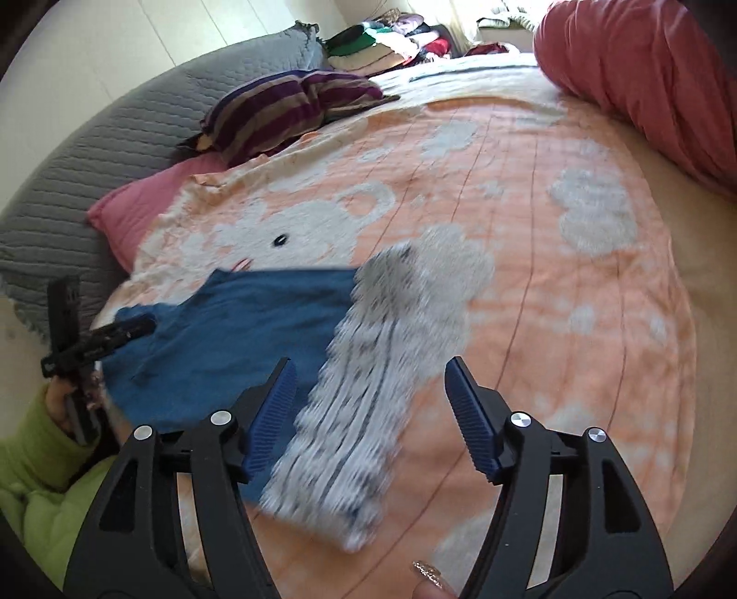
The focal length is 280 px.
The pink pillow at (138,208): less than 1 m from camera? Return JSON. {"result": true}
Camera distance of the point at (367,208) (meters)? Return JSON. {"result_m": 0.345}
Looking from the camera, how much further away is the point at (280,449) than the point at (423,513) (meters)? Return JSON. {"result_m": 0.049}
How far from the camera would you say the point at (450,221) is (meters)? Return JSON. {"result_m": 0.268}
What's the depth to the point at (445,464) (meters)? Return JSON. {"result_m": 0.126}
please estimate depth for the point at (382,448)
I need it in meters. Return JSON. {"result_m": 0.139}
